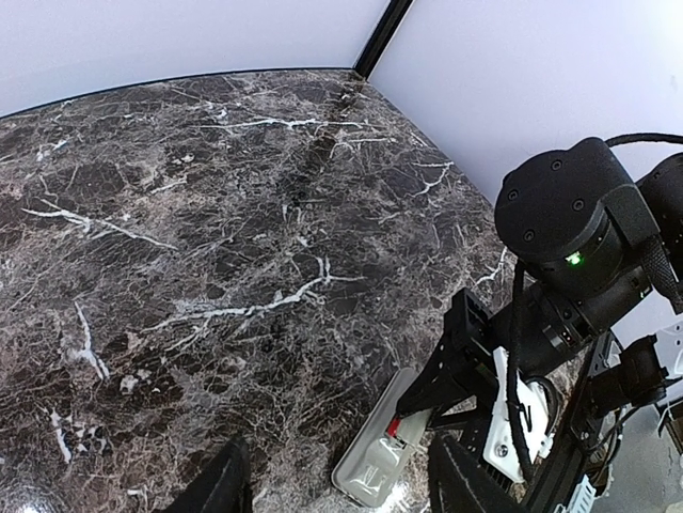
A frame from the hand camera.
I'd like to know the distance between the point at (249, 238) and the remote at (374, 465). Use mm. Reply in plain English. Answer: Going straight from the point at (249, 238) to the remote at (374, 465) covers 239 mm.
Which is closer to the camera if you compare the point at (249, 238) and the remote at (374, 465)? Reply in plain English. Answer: Looking at the point at (249, 238) and the remote at (374, 465), what sits nearer the lens is the remote at (374, 465).
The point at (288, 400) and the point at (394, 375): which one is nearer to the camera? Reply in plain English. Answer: Between the point at (394, 375) and the point at (288, 400), the nearer to the camera turns out to be the point at (288, 400).
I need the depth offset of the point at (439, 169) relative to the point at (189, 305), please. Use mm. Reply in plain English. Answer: Along the optical axis, the point at (439, 169) lies beyond the point at (189, 305) by 301 mm.
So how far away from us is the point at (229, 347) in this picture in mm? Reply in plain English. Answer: The z-distance from the camera to the point at (229, 347) is 289 mm.
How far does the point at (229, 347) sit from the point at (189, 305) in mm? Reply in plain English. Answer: The actual distance between the point at (189, 305) and the point at (229, 347) is close to 51 mm.
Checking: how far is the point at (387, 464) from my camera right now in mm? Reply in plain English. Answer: From the lens, the point at (387, 464) is about 261 mm away.
